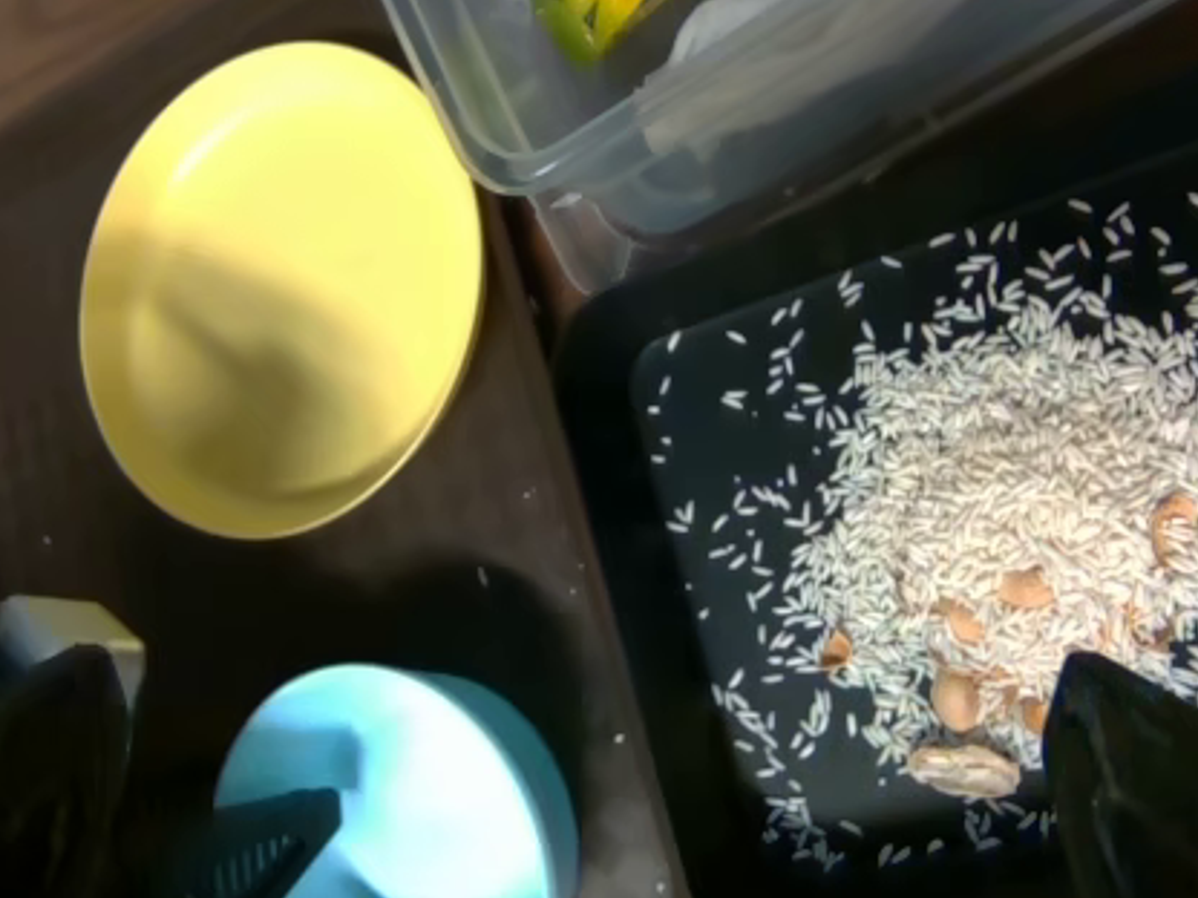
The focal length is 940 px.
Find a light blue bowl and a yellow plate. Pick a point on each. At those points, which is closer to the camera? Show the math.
Light blue bowl: at (404, 738), depth ≈ 28.6 cm
Yellow plate: at (283, 274), depth ≈ 35.6 cm
Compare the depths: 28.6 < 35.6
Closer: light blue bowl
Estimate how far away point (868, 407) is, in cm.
27.1
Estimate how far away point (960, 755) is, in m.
0.251
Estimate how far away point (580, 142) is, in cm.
21.5
